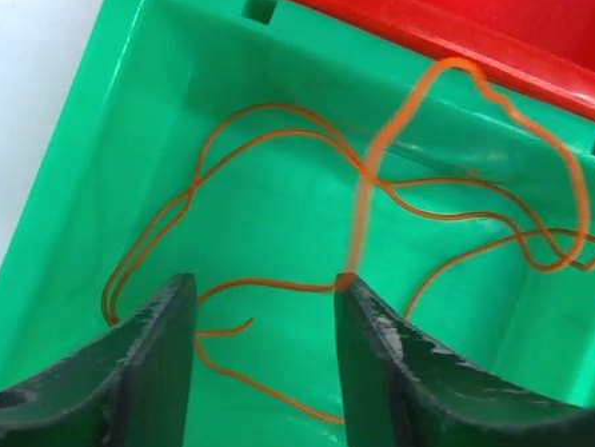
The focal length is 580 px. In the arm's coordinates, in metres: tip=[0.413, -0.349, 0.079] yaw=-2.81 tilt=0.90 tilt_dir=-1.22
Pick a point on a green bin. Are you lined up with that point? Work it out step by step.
Green bin: at (83, 178)
Where the gripper would land if it went straight down: (268, 267)
Gap right in the picture ≈ -0.043 m
Gap up in the picture ≈ 0.026 m
Picture right, in the arm's axes = (cos(yaw), sin(yaw)) = (cos(-2.81), sin(-2.81)) = (-0.946, -0.326)
Picture up, in the arm's axes = (-sin(yaw), cos(yaw)) = (0.326, -0.946)
Move = gap right * picture right + gap up * picture up = -0.043 * (-0.946, -0.326) + 0.026 * (0.326, -0.946) = (0.049, -0.011) m
New position = tip + move = (0.413, -0.349) + (0.049, -0.011) = (0.462, -0.360) m
Distance to move = sqrt(0.049^2 + (-0.011)^2) = 0.050 m
Lined up (within 0.02 m)? 0.050 >= 0.02, so no
